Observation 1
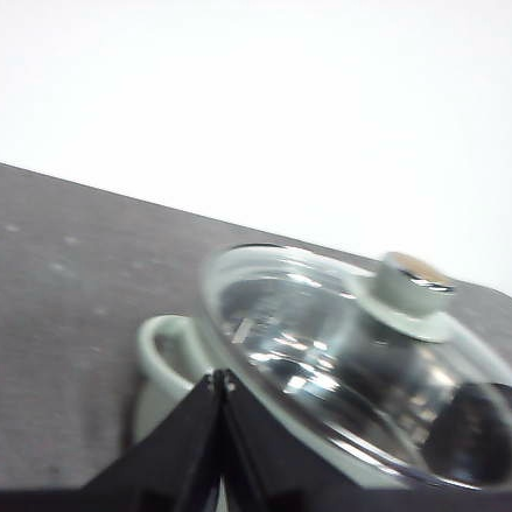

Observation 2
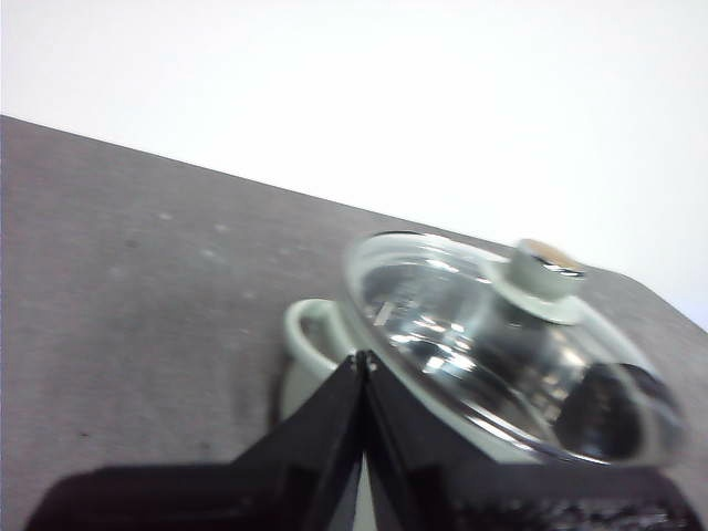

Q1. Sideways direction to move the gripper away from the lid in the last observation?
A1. left

